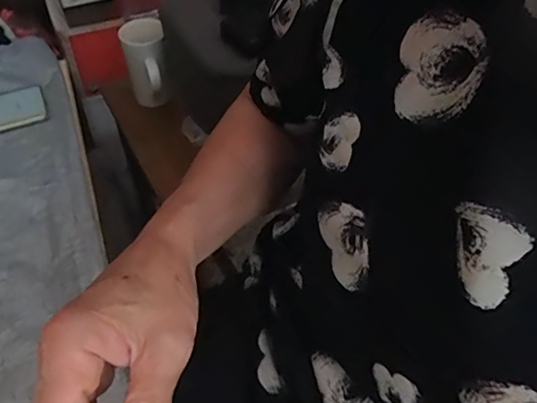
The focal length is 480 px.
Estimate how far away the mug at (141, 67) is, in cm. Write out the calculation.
Edges: (135, 17), (159, 106)
Physical size ≈ 17.2 cm
Apparent size = √((159 - 135)² + (106 - 17)²) = 92 px
Distance = focal length × physical size / apparent size = 480 × 17.2 / 92 = 89.7 cm
